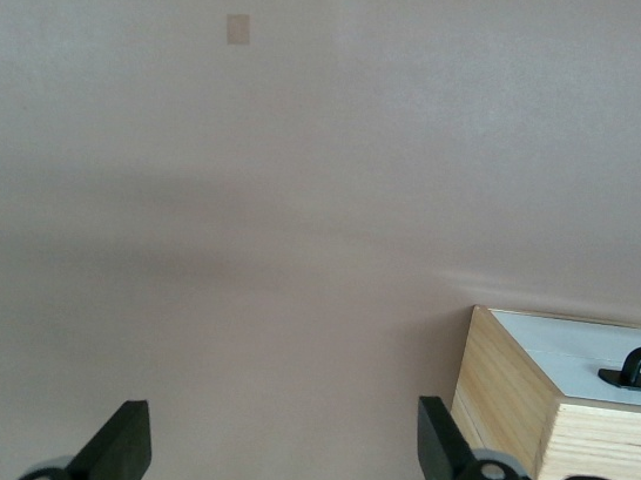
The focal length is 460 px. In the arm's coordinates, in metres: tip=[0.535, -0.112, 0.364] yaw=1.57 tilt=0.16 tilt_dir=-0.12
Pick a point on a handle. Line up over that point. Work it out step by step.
Handle: pixel (631, 377)
Spot straight below the gripper: (311, 210)
Gap right in the picture ≈ 0.278 m
Gap up in the picture ≈ -0.121 m
Picture right, in the arm's axes = (cos(yaw), sin(yaw)) = (cos(1.57), sin(1.57)) = (0.001, 1.000)
Picture up, in the arm's axes = (-sin(yaw), cos(yaw)) = (-1.000, 0.001)
Move = gap right · picture right + gap up · picture up = 0.278 · (0.001, 1.000) + (-0.121) · (-1.000, 0.001) = (0.121, 0.278) m
Target = tip + move = (0.535, -0.112) + (0.121, 0.278) = (0.656, 0.166) m
Distance to move = √(0.121² + 0.278²) = 0.303 m
Lined up before the move (within 0.02 m)? 0.303 ≥ 0.02, so no
